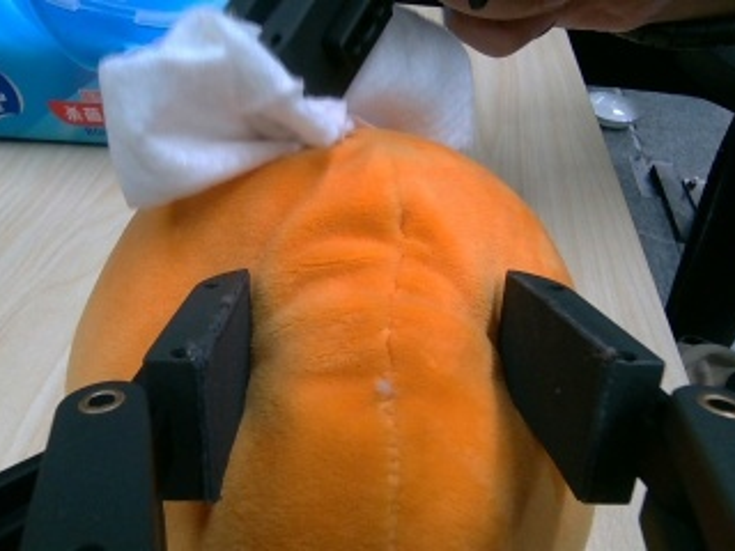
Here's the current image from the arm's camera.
Question: Compute the depth of the spot at pixel x=658, y=471 in camera coordinates. Report lengths in inches. Number only.
Answer: 2.6

Question: Does the spot at pixel x=517, y=522 lie farther from the camera than the spot at pixel x=19, y=281?
Answer: No.

Question: Where along the depth axis is the spot at pixel x=246, y=148, counting from the camera, in inches? Number only.
Answer: 3.8

